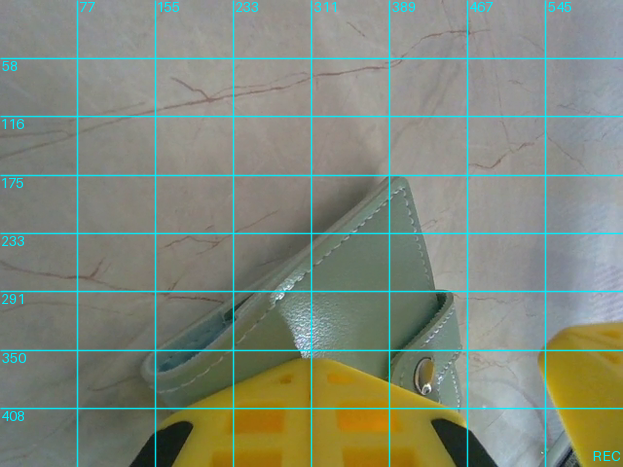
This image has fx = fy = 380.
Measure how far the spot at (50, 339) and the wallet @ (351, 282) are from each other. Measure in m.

0.063 m.

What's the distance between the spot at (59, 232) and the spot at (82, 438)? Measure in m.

0.040 m.

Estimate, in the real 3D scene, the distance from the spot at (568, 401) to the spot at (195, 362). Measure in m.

0.116 m.

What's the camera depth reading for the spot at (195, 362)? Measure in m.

0.071 m.

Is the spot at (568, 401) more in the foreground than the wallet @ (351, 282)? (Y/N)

N.

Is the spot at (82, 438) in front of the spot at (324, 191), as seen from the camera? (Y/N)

Y.

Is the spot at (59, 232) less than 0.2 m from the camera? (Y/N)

Y.

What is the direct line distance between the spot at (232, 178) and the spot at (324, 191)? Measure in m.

0.027 m.

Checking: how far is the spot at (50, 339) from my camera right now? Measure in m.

0.065 m.

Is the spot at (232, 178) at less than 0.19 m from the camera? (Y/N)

Y.

